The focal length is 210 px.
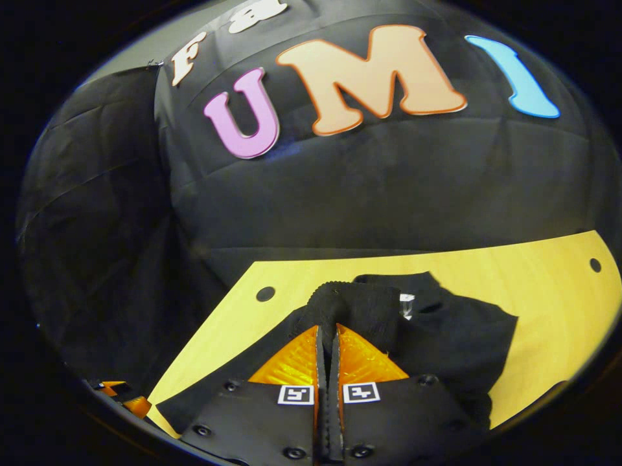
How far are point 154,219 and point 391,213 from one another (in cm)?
85.0

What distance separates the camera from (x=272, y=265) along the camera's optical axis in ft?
1.837

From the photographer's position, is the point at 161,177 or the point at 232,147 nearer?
the point at 232,147

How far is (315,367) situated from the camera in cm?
7.9

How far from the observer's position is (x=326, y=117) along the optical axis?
415 mm

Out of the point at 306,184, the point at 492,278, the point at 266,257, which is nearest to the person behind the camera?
the point at 492,278

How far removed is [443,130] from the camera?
0.340 metres

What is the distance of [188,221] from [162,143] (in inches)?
16.24

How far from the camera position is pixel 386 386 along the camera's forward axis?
0.055 meters

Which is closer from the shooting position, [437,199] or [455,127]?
[455,127]

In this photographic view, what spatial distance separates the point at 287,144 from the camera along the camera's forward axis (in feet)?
1.581

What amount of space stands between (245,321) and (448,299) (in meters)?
0.378

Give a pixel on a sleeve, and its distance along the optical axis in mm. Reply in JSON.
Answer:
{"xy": [357, 307], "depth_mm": 145}

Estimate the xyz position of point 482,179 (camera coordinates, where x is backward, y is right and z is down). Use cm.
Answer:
(-35.3, 37.8, -15.0)

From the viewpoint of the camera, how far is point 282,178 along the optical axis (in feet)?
1.770

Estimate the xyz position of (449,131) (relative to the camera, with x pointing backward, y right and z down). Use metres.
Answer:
(-0.335, 0.286, -0.254)

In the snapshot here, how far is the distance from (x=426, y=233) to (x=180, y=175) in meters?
0.845

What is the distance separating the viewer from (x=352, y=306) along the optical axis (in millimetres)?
145
